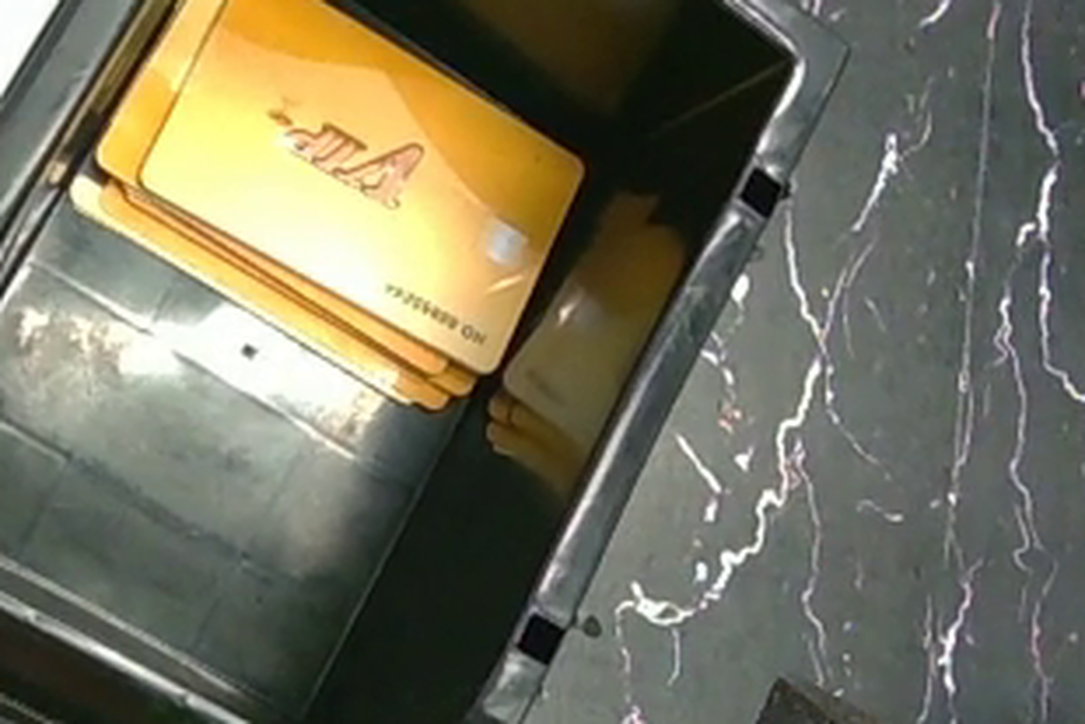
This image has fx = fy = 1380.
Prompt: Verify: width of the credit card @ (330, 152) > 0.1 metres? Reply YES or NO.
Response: NO.

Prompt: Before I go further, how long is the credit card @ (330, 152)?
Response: 0.084 metres.

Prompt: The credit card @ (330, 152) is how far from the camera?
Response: 0.287 metres.

